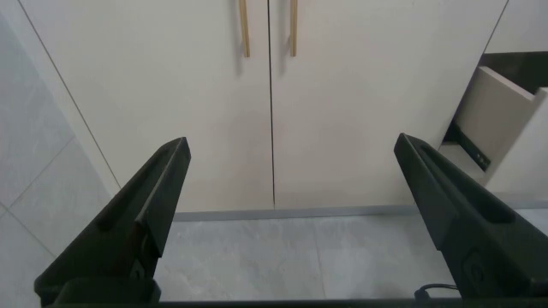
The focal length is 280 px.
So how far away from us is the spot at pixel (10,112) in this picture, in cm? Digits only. 46.8
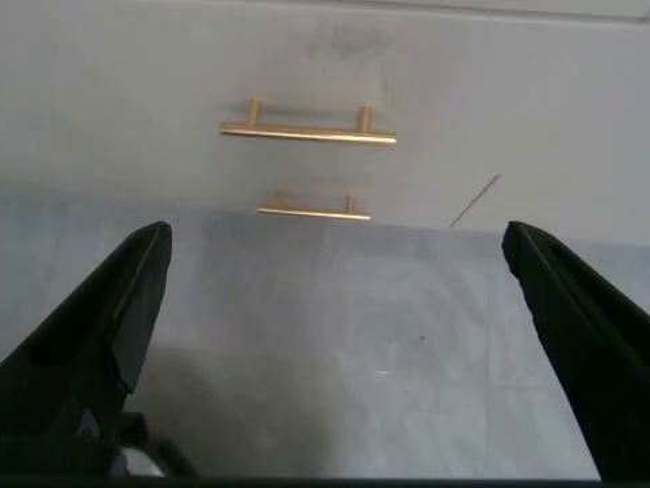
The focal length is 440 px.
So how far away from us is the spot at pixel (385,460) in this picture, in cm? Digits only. 71.5
